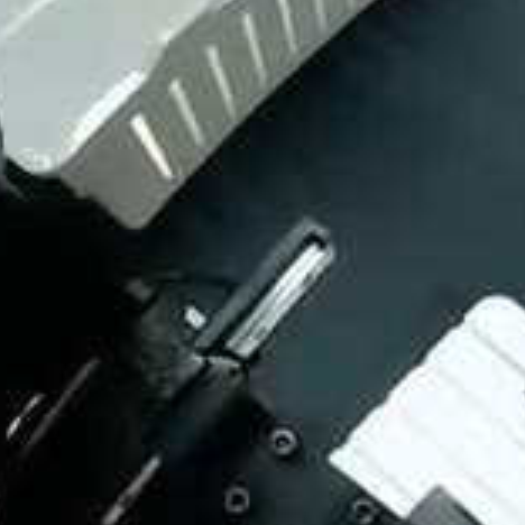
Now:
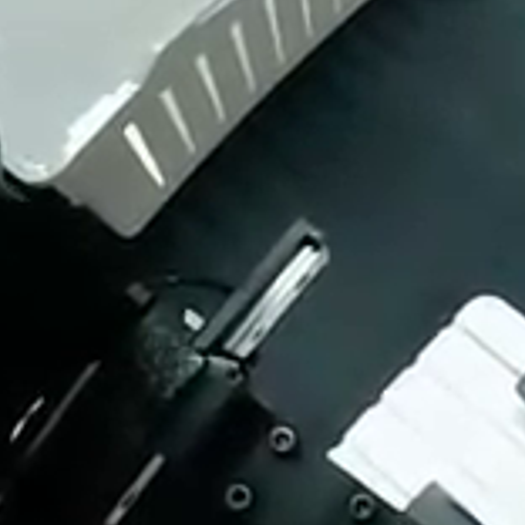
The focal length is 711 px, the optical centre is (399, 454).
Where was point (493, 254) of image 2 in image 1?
[503, 252]
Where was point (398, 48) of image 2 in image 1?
[412, 43]
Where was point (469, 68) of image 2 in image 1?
[483, 64]
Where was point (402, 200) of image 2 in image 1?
[412, 196]
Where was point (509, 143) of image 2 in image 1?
[523, 140]
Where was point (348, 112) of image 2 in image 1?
[359, 107]
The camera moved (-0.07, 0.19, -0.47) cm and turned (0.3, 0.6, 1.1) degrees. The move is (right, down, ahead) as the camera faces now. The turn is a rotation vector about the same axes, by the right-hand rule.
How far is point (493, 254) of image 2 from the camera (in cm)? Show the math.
Same point in image 1: (503, 252)
Lens distortion: too large to triangulate
Depth ≈ 27.4 cm
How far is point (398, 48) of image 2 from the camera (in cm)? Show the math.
Same point in image 1: (412, 43)
Lens distortion: too large to triangulate
Depth ≈ 30.0 cm
